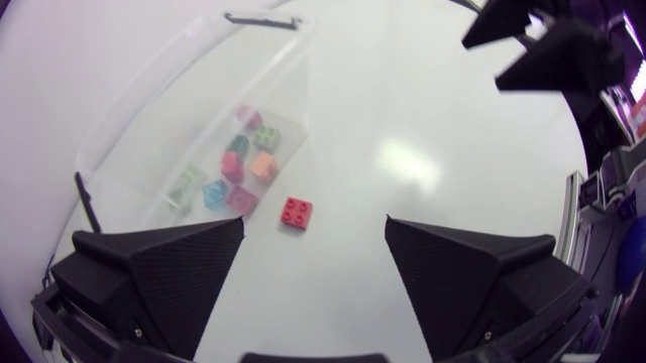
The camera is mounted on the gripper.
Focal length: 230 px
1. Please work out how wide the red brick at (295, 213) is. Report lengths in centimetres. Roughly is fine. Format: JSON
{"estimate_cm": 3}
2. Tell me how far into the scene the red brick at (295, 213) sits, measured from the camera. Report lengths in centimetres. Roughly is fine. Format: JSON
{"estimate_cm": 27}
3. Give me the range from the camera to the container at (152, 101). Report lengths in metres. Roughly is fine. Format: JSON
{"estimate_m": 0.23}
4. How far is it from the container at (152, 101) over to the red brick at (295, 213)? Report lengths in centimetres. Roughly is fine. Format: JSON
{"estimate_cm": 23}
